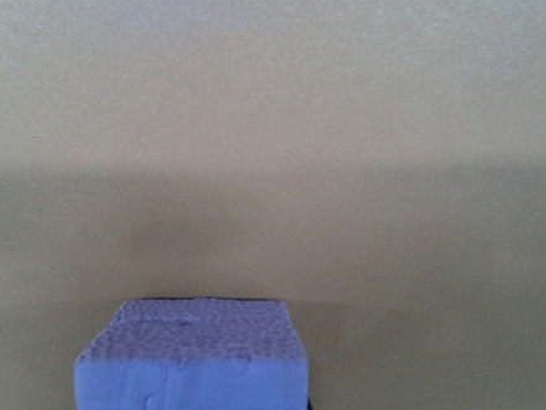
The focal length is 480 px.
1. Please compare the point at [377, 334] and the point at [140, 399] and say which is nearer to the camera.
The point at [140, 399].
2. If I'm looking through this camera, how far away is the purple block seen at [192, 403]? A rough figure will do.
~113 mm.
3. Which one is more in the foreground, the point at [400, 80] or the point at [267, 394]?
The point at [267, 394].
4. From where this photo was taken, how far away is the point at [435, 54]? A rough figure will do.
~155 mm.
